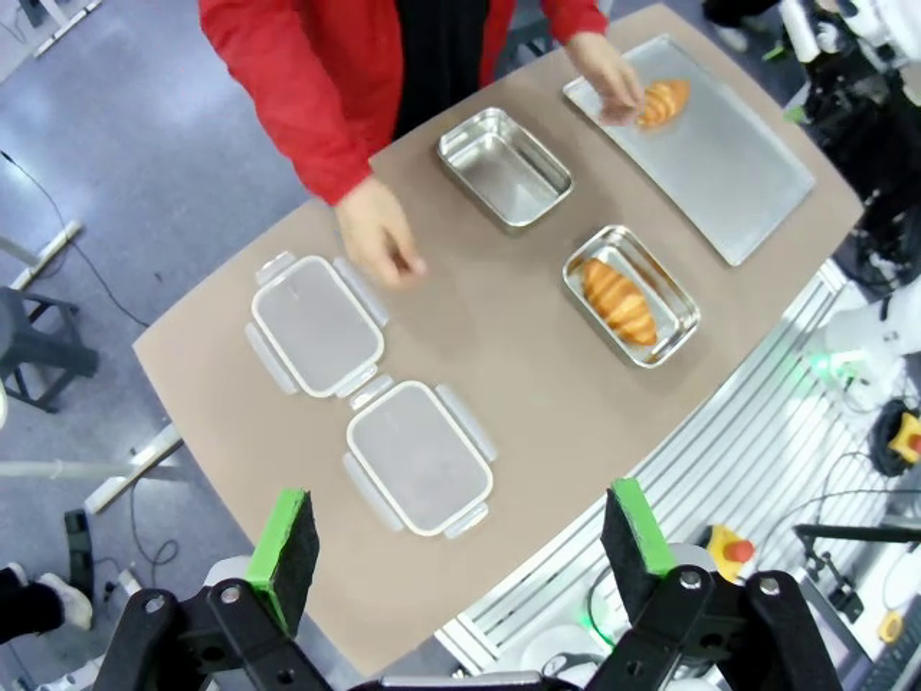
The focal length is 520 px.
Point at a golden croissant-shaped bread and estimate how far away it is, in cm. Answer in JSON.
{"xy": [612, 294], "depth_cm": 68.1}
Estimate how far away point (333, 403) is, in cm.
68.2
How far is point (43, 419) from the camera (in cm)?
149.3
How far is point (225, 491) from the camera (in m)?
0.654
